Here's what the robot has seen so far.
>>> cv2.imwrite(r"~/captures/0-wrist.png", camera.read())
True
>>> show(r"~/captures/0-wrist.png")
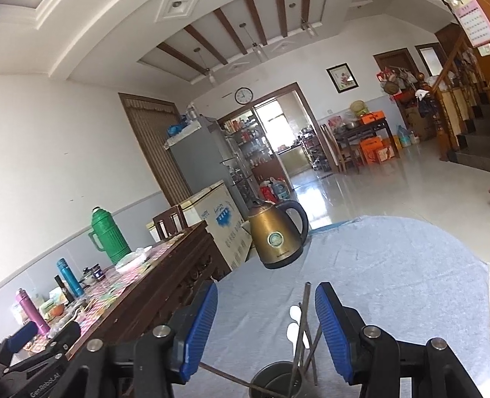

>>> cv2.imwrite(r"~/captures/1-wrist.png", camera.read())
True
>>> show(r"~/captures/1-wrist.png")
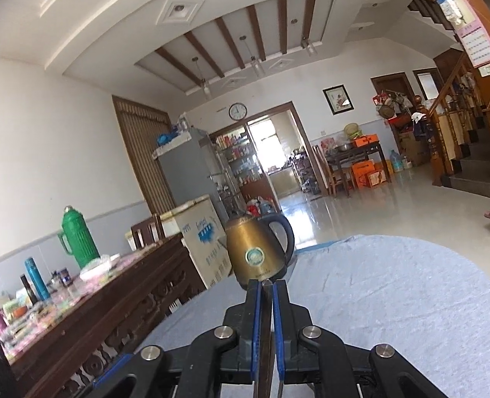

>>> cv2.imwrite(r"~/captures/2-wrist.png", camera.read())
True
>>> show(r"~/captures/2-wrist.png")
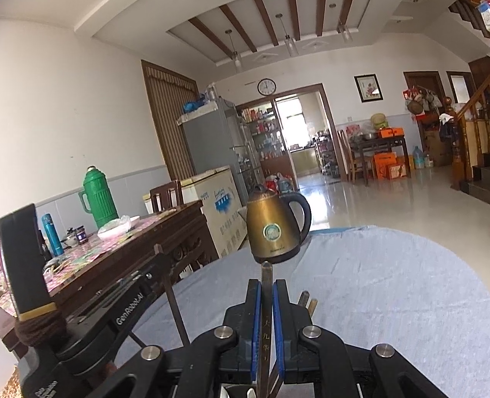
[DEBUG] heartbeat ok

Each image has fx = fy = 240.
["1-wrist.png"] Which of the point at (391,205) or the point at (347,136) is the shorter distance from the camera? The point at (391,205) is closer to the camera.
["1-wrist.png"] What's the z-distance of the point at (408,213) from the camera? 1.996 m or so.
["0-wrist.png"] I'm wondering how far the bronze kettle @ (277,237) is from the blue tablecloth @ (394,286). Best guess: 0.406 m.
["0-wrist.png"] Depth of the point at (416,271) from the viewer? Estimated at 0.394 m.
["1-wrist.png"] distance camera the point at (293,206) Looks like 4.418 m.
